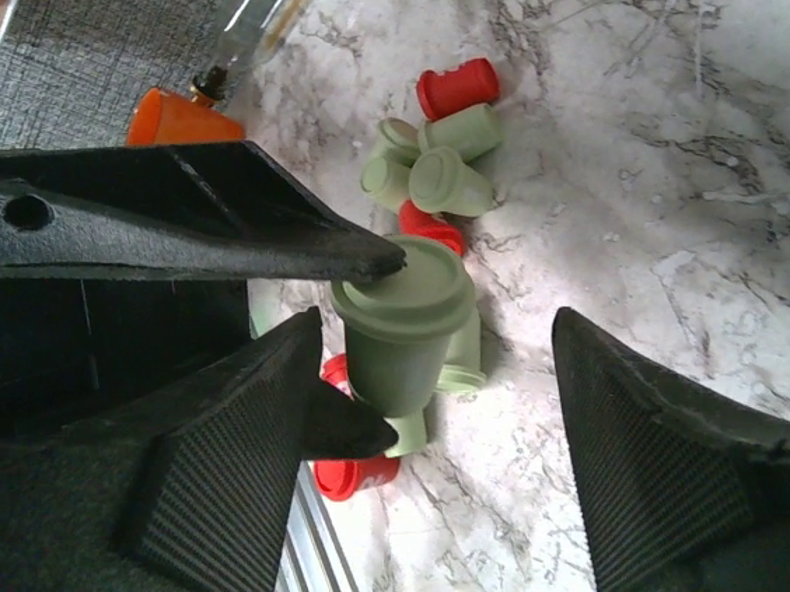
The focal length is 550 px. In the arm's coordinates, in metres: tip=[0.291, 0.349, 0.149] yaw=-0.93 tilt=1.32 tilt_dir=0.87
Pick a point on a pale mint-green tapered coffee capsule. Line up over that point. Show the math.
Pale mint-green tapered coffee capsule: pixel (444, 185)
Where the gripper would land: (424, 325)
Offset right in the picture ≈ -0.069 m, ignoring height (the point only appears right of the landing spot because of the viewpoint)
Offset up in the picture ≈ 0.100 m
Picture right, in the arm's axes = (cos(yaw), sin(yaw)) = (cos(-0.93), sin(-0.93)) = (0.598, -0.802)
Picture up, in the arm's axes = (-sin(yaw), cos(yaw)) = (0.802, 0.598)
Move = offset right × picture right + offset up × picture up = -0.069 × (0.598, -0.802) + 0.100 × (0.802, 0.598) = (0.039, 0.115) m
Target = tip + move = (0.291, 0.349) + (0.039, 0.115) = (0.330, 0.464) m
Distance to move = √(0.039² + 0.115²) = 0.121 m
Already lined up (within 0.02 m)? 0.121 ≥ 0.02, so no
